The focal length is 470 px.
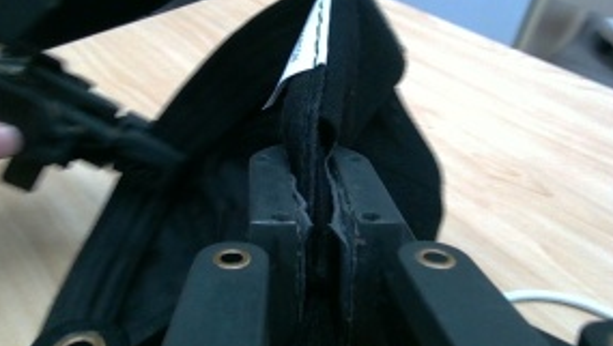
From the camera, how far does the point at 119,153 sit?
0.220 metres

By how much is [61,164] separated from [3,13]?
0.069m

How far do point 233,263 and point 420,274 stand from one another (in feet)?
0.090

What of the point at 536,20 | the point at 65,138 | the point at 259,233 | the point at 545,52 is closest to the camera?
the point at 259,233

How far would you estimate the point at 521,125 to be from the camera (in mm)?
409

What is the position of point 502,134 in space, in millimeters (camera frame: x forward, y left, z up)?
(399, -160, 32)

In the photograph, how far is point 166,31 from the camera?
1.587ft

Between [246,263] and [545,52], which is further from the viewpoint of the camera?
[545,52]

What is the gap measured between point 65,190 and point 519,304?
29.5 cm

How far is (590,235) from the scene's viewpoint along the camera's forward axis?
12.79 inches

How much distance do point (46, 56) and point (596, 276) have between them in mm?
343

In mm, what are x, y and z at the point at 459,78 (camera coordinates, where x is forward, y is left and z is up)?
(458, -145, 91)

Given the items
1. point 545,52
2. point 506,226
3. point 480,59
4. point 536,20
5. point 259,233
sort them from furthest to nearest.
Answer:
point 545,52 > point 536,20 > point 480,59 > point 506,226 > point 259,233

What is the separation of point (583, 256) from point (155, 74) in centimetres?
36.2

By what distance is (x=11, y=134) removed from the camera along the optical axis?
18.3 cm

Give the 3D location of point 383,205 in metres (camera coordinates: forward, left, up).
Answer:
(0.084, -0.013, -0.006)

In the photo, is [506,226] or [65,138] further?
[506,226]

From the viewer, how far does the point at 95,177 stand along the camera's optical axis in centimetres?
32.2

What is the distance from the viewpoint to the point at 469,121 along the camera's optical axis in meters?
0.408

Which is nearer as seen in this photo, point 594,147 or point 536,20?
point 594,147

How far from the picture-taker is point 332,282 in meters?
0.087

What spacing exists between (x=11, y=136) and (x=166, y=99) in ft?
0.712

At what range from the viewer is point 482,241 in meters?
0.312
